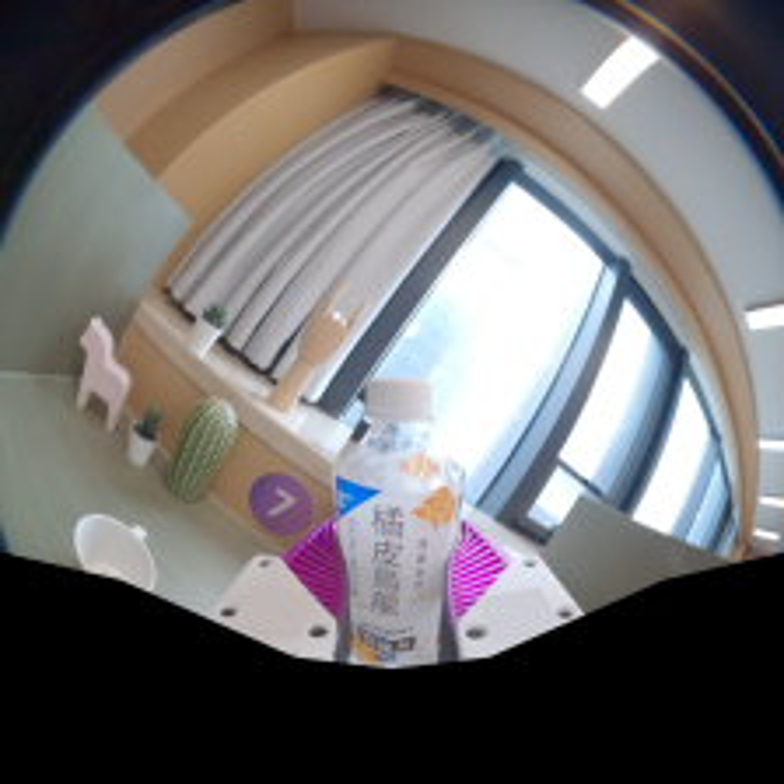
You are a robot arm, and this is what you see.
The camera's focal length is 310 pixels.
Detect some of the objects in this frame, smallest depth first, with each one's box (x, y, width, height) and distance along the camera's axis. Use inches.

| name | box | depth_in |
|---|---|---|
| small potted plant | [126, 406, 35, 60] | 14.1 |
| green cactus ornament | [168, 396, 70, 108] | 15.3 |
| small potted plant | [189, 304, 39, 53] | 18.7 |
| wooden hand model | [266, 284, 102, 129] | 22.9 |
| gray curtain | [168, 88, 332, 314] | 31.0 |

